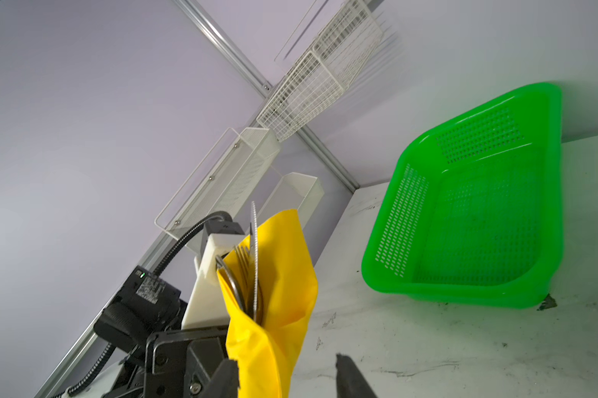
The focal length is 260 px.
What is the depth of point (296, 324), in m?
0.14
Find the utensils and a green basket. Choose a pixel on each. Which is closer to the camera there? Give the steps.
Utensils: at (252, 262), depth ~ 15.5 cm
Green basket: at (478, 218), depth ~ 46.3 cm
Comparison: 15.5 < 46.3
Closer to the camera: utensils
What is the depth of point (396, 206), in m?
0.54
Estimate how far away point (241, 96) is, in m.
0.75
